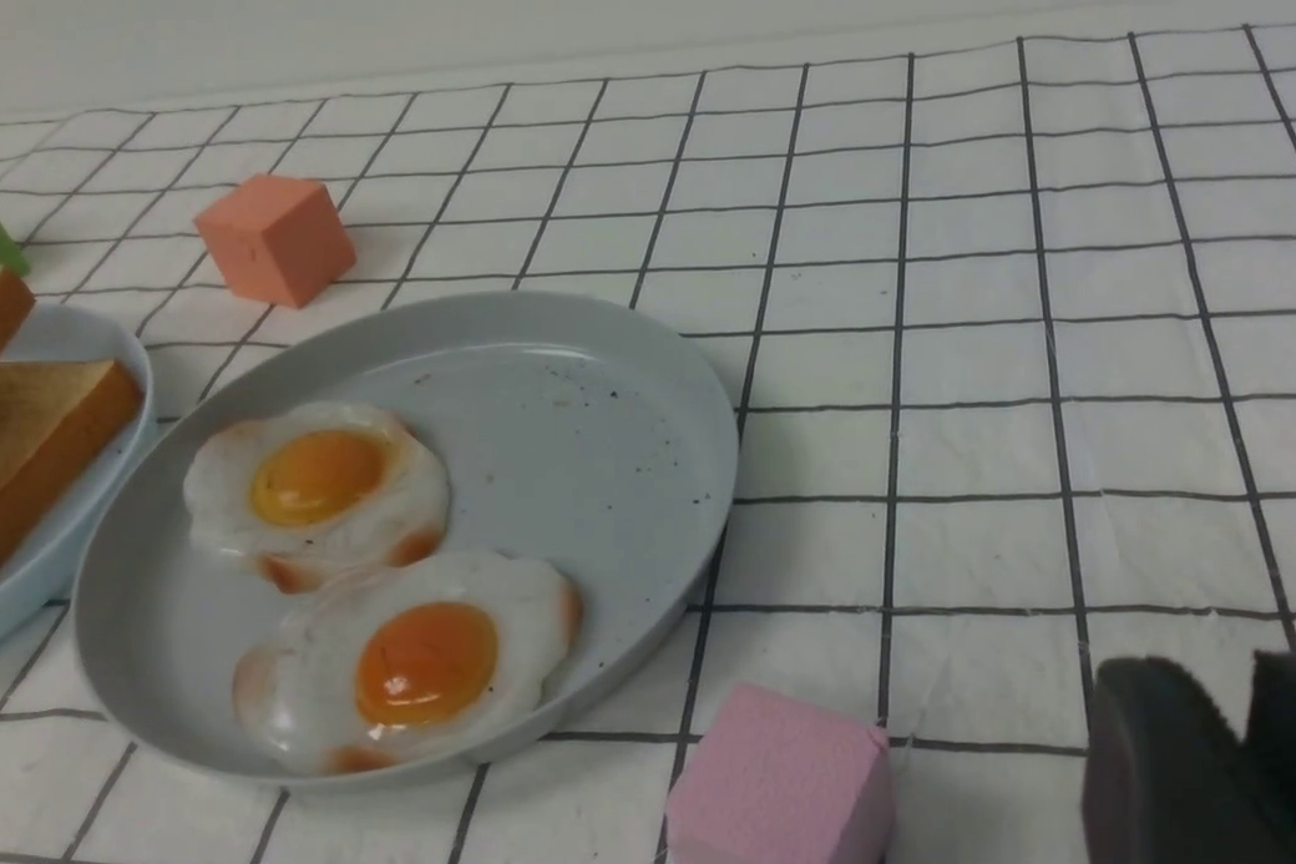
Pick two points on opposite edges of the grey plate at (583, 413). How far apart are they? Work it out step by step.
Real span ≈ 18.1 cm
Opposite edges: (82, 667), (736, 426)
Span in pixels = √((736 − 82)² + (667 − 426)²) = 697 px
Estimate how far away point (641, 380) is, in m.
0.364
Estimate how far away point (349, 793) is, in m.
0.267
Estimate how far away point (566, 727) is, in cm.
27.5
